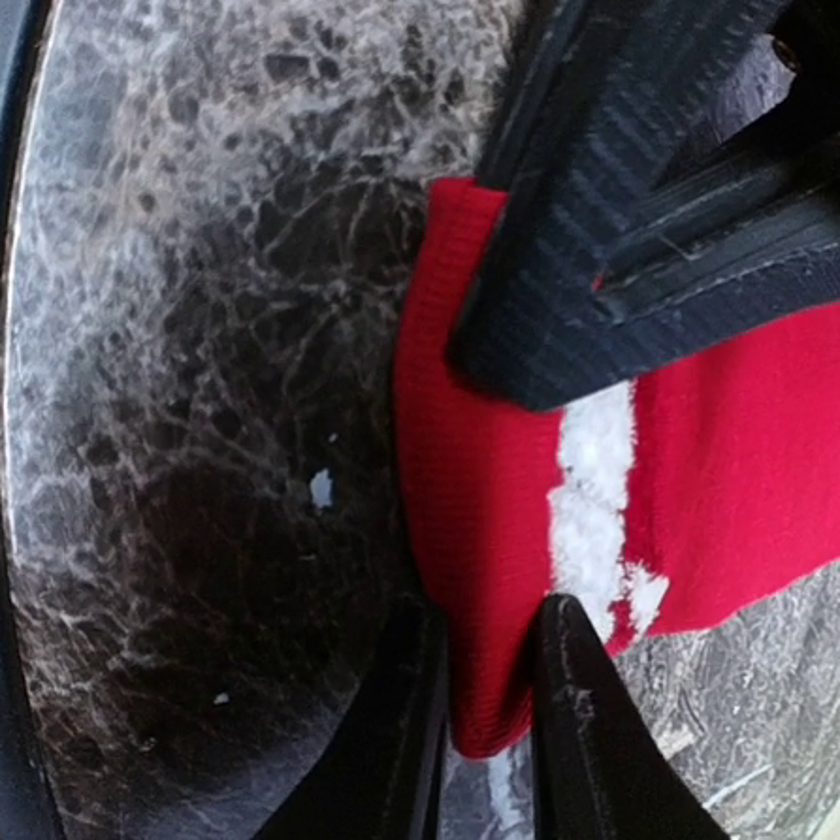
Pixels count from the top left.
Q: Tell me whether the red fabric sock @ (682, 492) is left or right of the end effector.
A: right
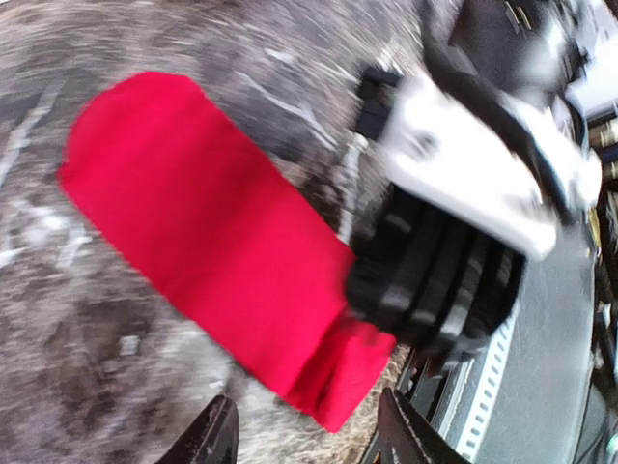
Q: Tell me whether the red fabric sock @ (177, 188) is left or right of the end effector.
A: left
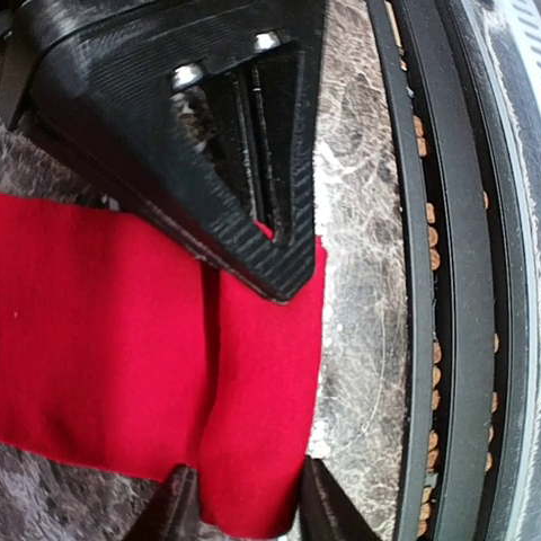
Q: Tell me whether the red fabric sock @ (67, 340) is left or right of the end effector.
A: left
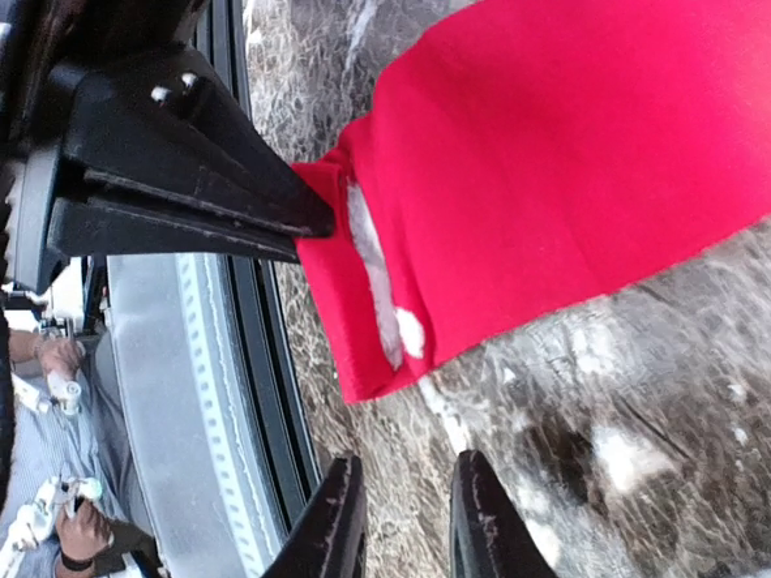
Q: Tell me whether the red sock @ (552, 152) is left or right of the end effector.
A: right
